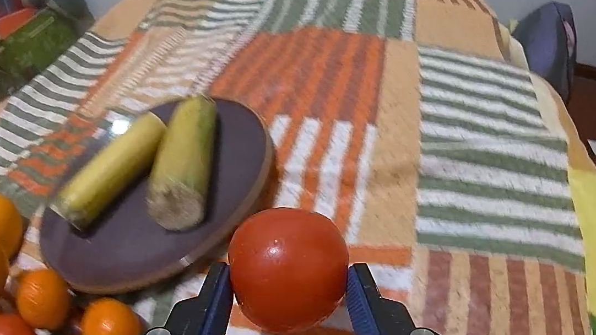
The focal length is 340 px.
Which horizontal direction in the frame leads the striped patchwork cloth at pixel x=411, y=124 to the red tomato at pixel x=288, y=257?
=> left
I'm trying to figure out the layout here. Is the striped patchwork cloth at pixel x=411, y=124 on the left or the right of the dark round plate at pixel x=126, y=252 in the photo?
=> right
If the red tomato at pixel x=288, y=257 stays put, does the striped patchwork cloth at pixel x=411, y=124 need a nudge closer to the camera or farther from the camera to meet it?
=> closer
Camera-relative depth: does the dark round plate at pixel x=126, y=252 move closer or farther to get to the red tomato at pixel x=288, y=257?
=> closer
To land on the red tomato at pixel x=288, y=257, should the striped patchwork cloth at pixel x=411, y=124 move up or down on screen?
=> down
